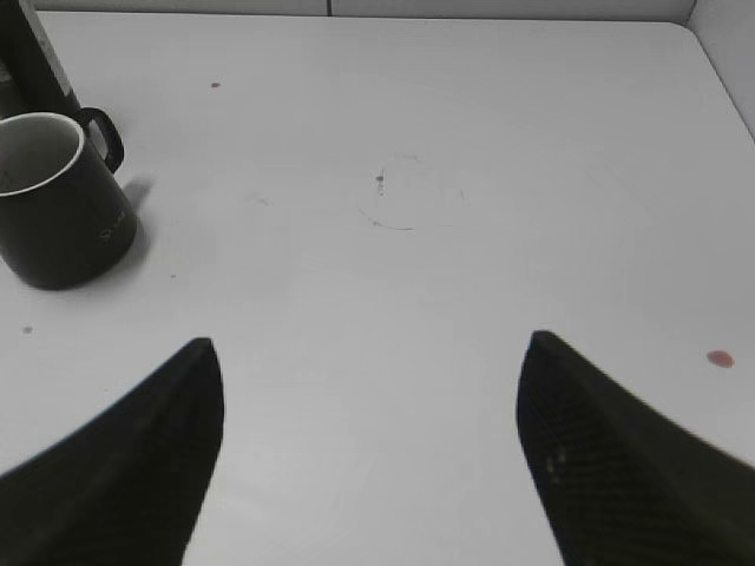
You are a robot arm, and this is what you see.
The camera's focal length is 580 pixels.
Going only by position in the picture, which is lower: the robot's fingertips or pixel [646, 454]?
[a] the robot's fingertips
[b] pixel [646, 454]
b
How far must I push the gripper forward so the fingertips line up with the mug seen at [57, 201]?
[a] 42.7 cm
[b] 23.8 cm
b
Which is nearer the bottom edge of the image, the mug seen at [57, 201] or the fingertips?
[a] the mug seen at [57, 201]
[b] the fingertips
b
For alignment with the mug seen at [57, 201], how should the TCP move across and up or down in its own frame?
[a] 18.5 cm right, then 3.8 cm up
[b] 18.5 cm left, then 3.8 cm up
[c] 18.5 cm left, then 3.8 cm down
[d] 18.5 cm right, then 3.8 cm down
c
